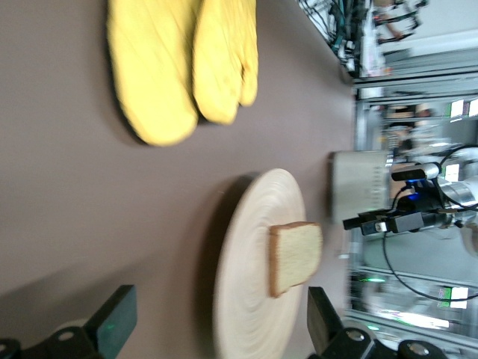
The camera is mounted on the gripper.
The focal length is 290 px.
Q1. What forward distance along the approach axis separates the fingertips from the bread @ (294,242), in centimetres?
A1. 31

Q2. What lateral offset do the fingertips have to make up to be aligned with the bread @ (294,242), in centimetres? Use signs: + is left.
A2. -10

